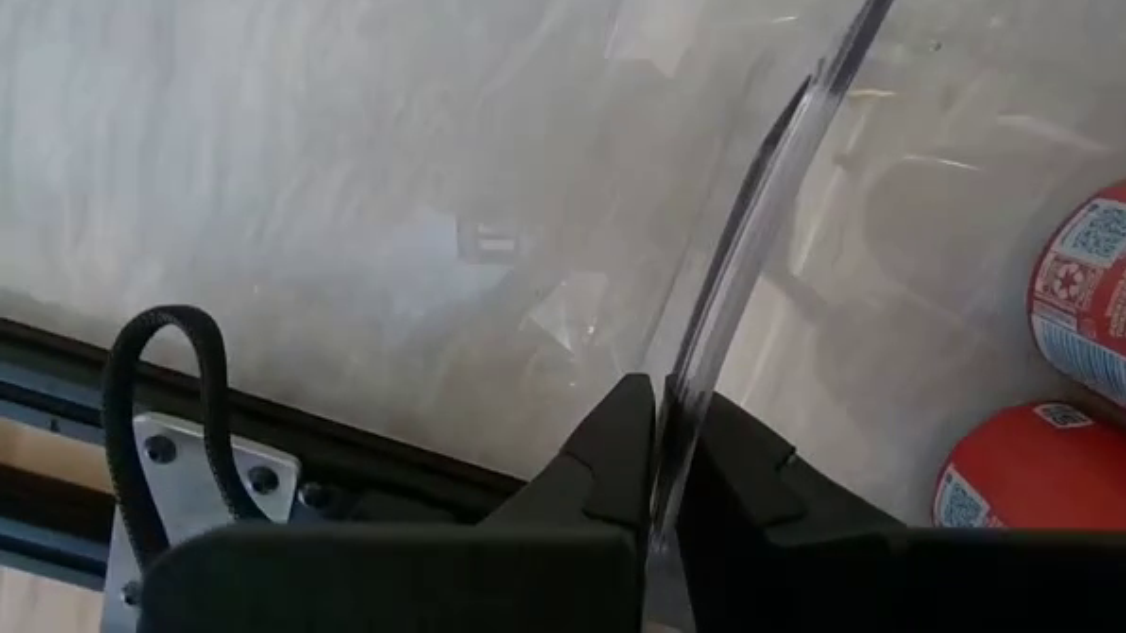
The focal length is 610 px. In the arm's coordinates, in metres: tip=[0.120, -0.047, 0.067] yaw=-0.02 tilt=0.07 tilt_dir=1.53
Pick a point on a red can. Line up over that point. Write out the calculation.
Red can: pixel (1047, 471)
Spot straight below the gripper: (643, 288)
Offset right in the image ≈ 0.108 m
Offset up in the image ≈ -0.043 m
Image right, in the arm's axes = (cos(yaw), sin(yaw)) = (cos(-0.02), sin(-0.02)) = (1.000, -0.020)
Image up, in the arm's axes = (-sin(yaw), cos(yaw)) = (0.020, 1.000)
Move = offset right × image right + offset up × image up = 0.108 × (1.000, -0.020) + (-0.043) × (0.020, 1.000) = (0.107, -0.045) m
Goal = tip + move = (0.120, -0.047) + (0.107, -0.045) = (0.227, -0.092) m
Length of the move = √(0.107² + (-0.045)²) = 0.116 m
Already lined up (within 0.02 m)? 0.116 ≥ 0.02, so no
